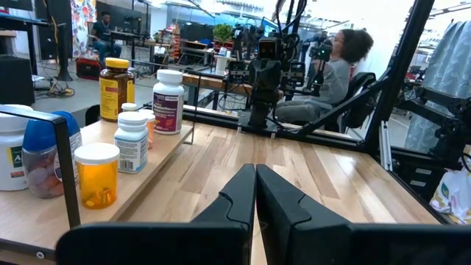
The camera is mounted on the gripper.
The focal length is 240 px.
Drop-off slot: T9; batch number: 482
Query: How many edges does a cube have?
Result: A cube has 12 edges.
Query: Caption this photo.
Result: Robot gripper beside a shelf of pill bottles
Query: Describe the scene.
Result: Several pill and supplement bottles stand on a wooden shelf at the left, beside a wooden tabletop. A black gripper reaches in from the bottom of the view. Behind the table are robotic equipment, a person with dark curly hair and a busy workspace.
Query: The big white bottle at [168, 104] — depth (centimetres)? Digits only.
Result: 48.5
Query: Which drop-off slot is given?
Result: T9
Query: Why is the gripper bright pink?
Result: It isn't; the gripper is black.
